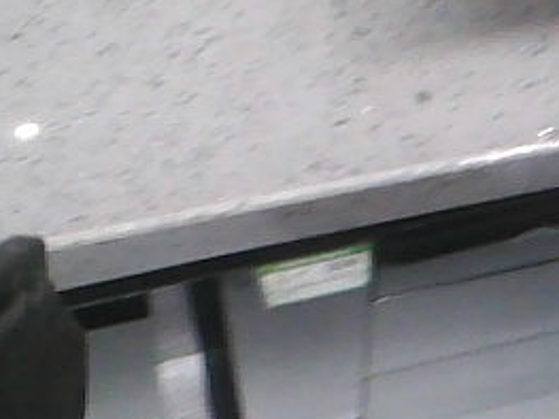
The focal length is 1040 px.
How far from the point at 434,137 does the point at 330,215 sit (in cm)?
4.0

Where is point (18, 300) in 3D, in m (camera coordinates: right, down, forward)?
(-0.023, 0.008, 0.099)

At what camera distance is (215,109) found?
0.994ft

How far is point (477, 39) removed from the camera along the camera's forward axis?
306mm

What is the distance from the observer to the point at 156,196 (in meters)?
0.30

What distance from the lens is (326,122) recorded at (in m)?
0.30

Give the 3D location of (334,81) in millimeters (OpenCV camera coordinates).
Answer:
(16, -37, 304)

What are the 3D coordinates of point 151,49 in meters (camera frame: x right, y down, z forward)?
(-0.038, -0.047, 0.310)

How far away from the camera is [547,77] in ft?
0.98

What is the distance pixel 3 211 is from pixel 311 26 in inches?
3.95

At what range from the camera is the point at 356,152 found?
297 mm

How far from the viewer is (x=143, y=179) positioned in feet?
0.98

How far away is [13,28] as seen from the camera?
0.32 metres

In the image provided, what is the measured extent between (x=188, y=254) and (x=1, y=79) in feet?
0.24

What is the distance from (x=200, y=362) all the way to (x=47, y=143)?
0.665 ft

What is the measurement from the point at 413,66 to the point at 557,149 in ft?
0.16

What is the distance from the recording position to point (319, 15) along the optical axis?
1.020ft

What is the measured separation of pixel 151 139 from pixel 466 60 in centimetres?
9.4
